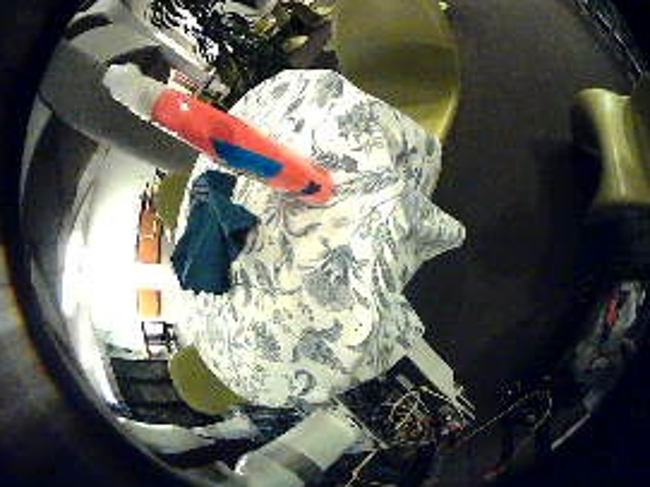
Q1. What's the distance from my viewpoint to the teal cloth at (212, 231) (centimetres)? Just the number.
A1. 36.8

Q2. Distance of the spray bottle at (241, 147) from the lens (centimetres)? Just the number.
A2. 12.4

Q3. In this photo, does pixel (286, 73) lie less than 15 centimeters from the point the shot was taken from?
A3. No.

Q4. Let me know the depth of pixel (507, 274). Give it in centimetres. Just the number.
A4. 62.5

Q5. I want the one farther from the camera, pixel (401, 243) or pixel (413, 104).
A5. pixel (413, 104)

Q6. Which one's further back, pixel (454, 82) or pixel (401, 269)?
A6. pixel (454, 82)

